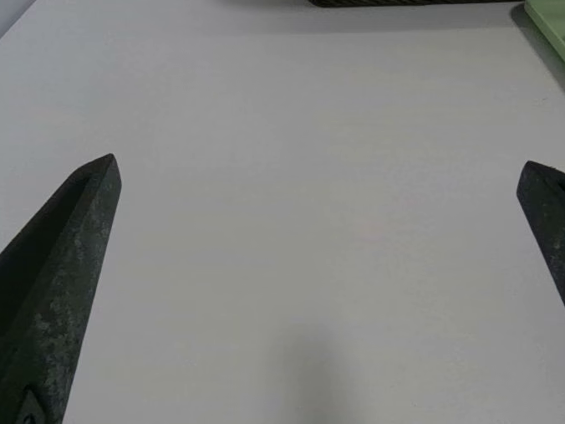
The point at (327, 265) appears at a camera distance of 24.0 cm.
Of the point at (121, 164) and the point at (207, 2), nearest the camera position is the point at (121, 164).
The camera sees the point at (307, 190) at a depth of 27.7 cm.
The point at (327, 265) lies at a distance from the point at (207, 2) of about 32.4 cm.
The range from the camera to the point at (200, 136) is 31.7 cm.
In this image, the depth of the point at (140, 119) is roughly 33.3 cm.
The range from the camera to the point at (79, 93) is 35.9 cm.
